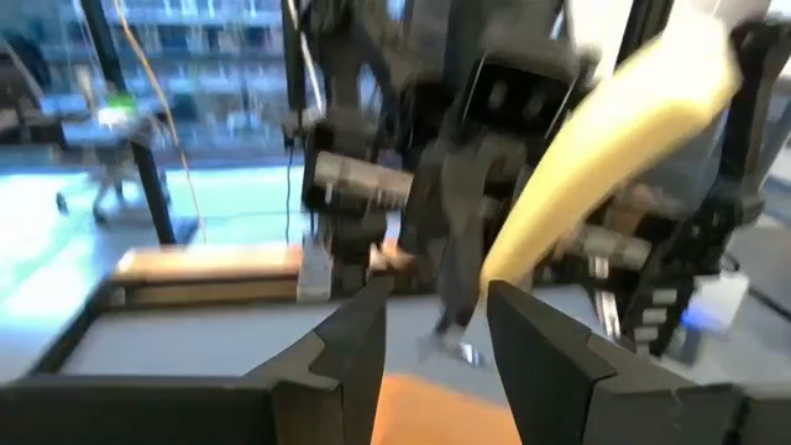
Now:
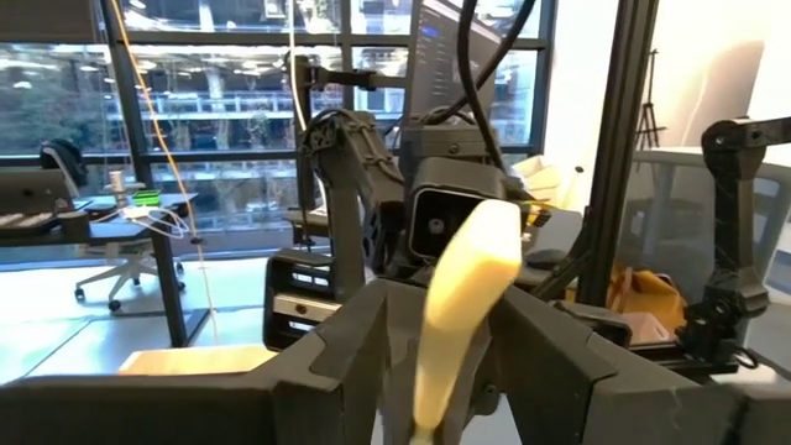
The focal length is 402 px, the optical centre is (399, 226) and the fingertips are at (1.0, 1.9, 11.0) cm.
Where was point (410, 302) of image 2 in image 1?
[469, 171]
